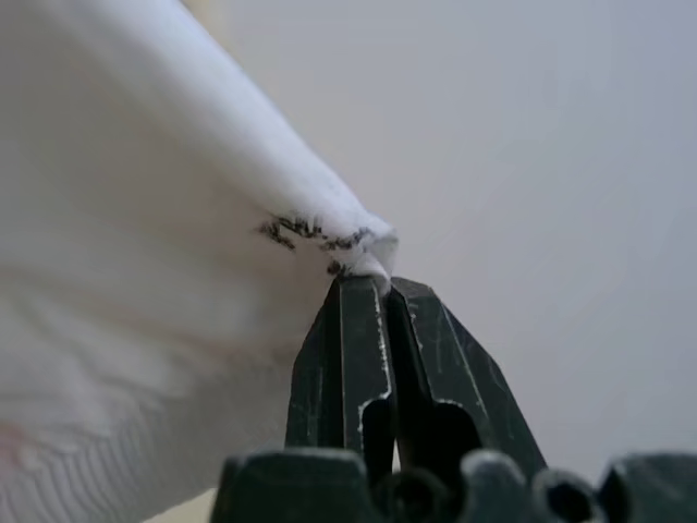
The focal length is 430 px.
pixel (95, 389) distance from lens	110mm
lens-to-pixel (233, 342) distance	102mm
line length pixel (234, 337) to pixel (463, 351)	56mm
